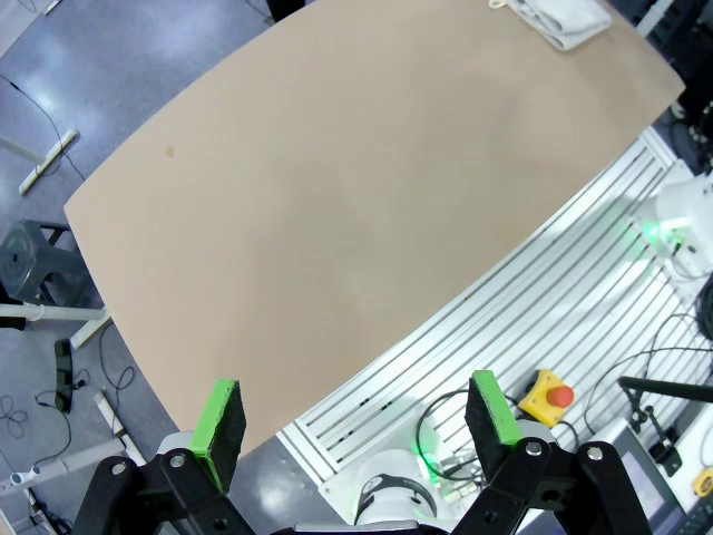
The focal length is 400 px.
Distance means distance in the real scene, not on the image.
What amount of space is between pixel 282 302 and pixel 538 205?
1.395 feet

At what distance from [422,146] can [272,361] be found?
406 mm

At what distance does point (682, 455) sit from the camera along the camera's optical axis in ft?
1.91

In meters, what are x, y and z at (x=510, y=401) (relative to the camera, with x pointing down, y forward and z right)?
(0.229, 0.679, 0.284)

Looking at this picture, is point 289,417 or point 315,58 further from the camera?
point 315,58

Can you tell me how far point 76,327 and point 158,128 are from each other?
1.40m

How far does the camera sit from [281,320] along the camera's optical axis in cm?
59.8

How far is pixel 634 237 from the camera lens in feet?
2.28

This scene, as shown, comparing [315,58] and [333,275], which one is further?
[315,58]

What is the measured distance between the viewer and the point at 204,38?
5.566 feet

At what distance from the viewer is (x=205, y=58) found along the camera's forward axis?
66.06 inches

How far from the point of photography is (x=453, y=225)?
1.945ft

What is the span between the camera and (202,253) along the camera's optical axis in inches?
24.48

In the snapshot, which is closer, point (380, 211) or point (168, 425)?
point (380, 211)

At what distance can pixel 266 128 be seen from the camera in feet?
2.09

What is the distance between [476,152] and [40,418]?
2.24 meters

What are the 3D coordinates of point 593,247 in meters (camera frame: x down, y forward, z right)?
(-0.056, 0.702, 0.469)
